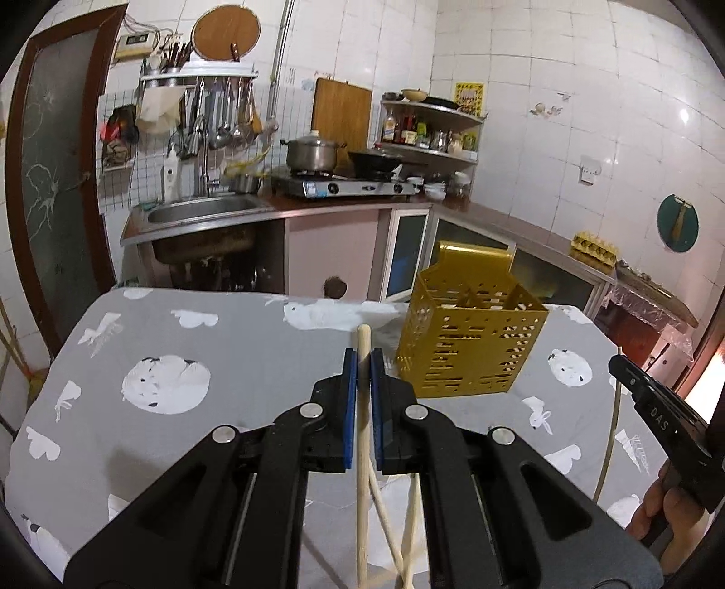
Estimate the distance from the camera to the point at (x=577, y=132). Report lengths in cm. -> 115
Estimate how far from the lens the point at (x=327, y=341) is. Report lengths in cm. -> 37
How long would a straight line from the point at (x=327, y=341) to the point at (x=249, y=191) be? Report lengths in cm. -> 114
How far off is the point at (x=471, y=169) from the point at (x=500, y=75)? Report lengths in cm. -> 81
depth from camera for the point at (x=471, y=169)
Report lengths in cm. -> 182
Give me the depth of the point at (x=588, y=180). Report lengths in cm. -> 121
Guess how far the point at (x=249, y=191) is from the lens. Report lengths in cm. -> 123
